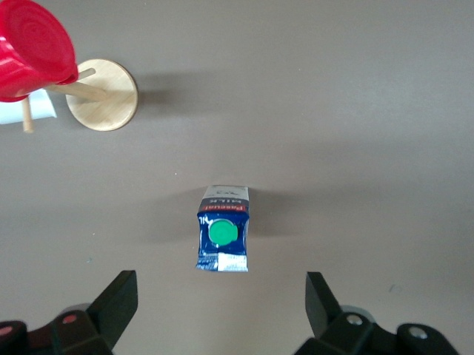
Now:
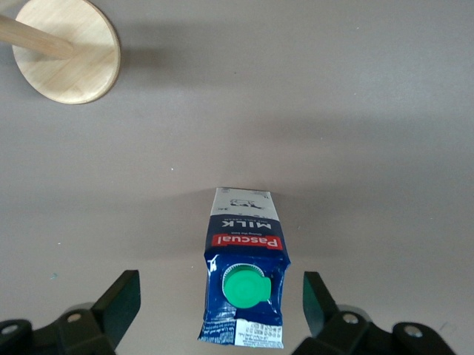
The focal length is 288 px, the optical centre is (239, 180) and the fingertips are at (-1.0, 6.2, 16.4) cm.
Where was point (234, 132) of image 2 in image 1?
[219, 145]
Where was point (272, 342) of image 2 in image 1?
[240, 267]
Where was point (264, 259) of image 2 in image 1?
[234, 216]
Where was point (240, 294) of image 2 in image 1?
[219, 236]
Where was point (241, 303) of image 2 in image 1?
[220, 241]
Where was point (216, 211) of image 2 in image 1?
[206, 196]
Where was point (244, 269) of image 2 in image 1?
[221, 221]
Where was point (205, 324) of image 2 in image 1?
[199, 256]
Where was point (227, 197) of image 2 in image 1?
[214, 189]
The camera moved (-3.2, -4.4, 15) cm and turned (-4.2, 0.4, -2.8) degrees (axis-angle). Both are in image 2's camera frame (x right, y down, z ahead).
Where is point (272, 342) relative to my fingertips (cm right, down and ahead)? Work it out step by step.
Match in image 1: (240, 267)
Lens distortion: small
With the camera's turn undone = (240, 267) rotated by (4.2, -0.4, 2.8) degrees = (234, 244)
Shift in y = 244 − 342 = -98 px
Pixels from centre = 244 − 180 = 64 px
Depth = (focal length × move down − pixels from centre × move ahead) ÷ shift = (288 × (-4.4) − 64 × 15) ÷ (-98) = (-1267.2 − 960) ÷ (-98) = -2227.2 ÷ (-98) = 22.7 cm
Right of the camera ≈ 2.6 cm
Down from the camera ≈ 12.9 cm
From the fingertips = (right, down, depth) − fingertips = (2.6, 12.9, 22.7) − (-1.0, 6.2, 16.4) = (3.6, 6.7, 6.3) cm
Between the fingers? no
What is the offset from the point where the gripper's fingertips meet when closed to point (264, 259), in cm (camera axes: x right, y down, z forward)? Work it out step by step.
Match in image 1: (234, 216)
Lens distortion: small
With the camera's turn undone = (234, 216) rotated by (4.2, -0.4, 2.8) degrees = (231, 194)
Shift in y = 194 − 259 = -65 px
Pixels from centre = 194 − 180 = 14 px
Depth = (focal length × move down − pixels from centre × move ahead) ÷ shift = (288 × (-4.4) − 14 × 15) ÷ (-65) = (-1267.2 − 210) ÷ (-65) = -1477.2 ÷ (-65) = 22.7 cm
Right of the camera = (x − centre x) × depth ÷ focal length = (264 − 239) × 22.7 ÷ 288 = 2.0 cm
Down from the camera = (y − centre y) × depth ÷ focal length = (259 − 180) × 22.7 ÷ 288 = 6.2 cm
From the fingertips = (right, down, depth) − fingertips = (2.0, 6.2, 22.7) − (-1.0, 6.2, 16.4) = (3.0, 0.0, 6.3) cm
Between the fingers? no
